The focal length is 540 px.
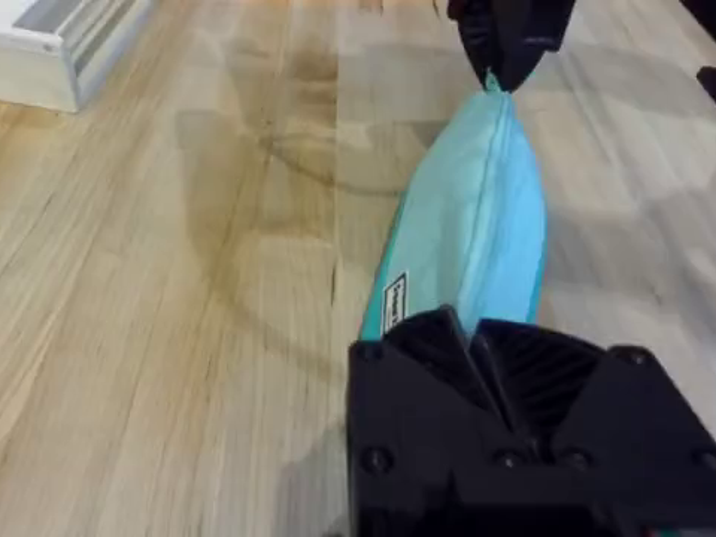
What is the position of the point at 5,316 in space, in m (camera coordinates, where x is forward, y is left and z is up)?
(0.267, 0.177, -0.024)

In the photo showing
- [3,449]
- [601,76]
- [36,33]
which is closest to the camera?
[3,449]

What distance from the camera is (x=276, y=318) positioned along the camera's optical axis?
29.4cm

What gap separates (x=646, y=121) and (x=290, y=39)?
13.00 inches

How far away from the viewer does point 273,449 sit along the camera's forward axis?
0.248 m

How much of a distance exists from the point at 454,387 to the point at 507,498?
40 millimetres

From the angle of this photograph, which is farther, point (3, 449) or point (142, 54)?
point (142, 54)

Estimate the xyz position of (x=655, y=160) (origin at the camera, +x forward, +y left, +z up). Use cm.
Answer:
(46.4, -24.8, 9.0)

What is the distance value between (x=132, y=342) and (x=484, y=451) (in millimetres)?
215

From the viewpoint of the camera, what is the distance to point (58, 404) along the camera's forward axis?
243mm

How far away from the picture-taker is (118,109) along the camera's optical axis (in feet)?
1.263

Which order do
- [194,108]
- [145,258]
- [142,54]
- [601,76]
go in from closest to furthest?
[145,258], [194,108], [142,54], [601,76]

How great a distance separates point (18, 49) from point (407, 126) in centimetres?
27.3

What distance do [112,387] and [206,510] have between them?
0.245ft

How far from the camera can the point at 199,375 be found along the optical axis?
0.868 feet

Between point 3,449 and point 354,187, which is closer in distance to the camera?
point 3,449

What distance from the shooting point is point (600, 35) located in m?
0.608

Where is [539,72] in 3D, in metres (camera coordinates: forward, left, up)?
(0.530, -0.173, 0.188)

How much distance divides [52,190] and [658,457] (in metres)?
0.339

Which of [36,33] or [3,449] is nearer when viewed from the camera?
[3,449]

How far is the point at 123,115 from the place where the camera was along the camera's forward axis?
0.382m

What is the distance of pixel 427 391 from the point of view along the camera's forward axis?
12.3 cm

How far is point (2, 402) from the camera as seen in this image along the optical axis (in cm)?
23.9
